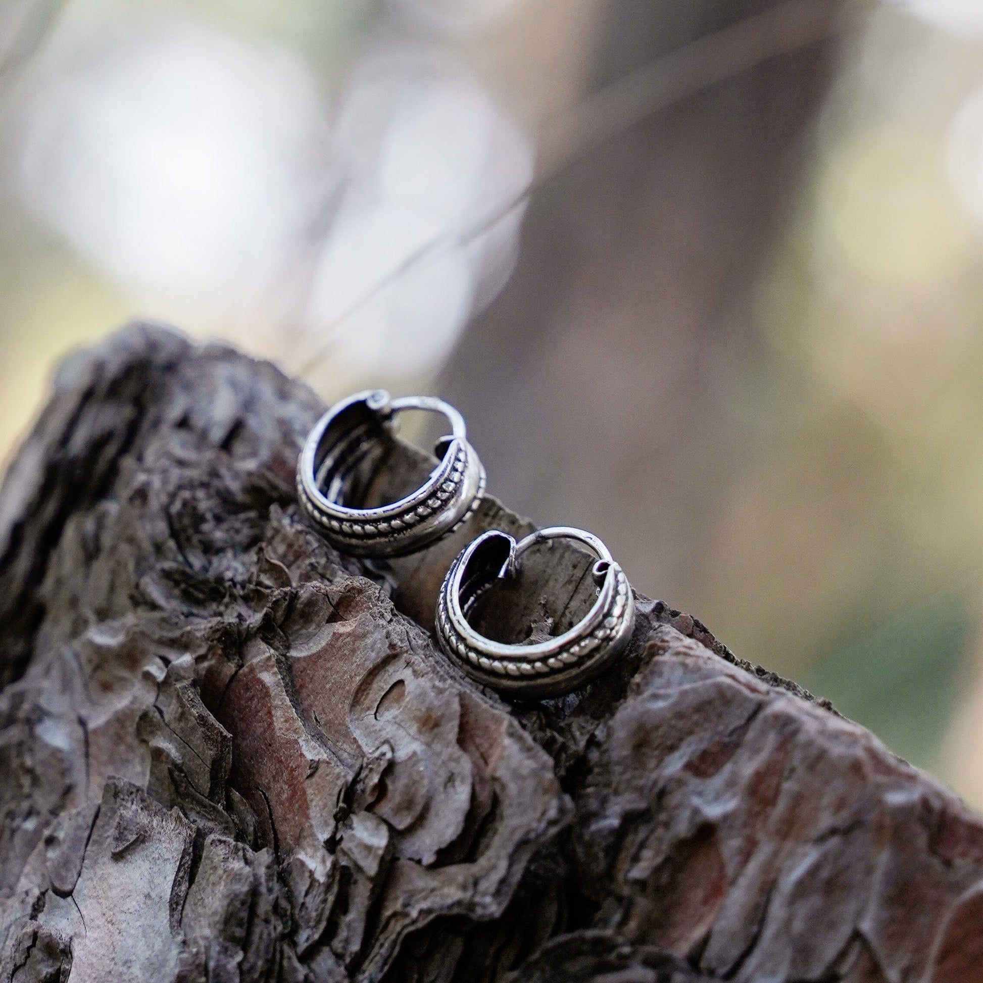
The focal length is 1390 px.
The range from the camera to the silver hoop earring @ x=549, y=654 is 10 centimeters.
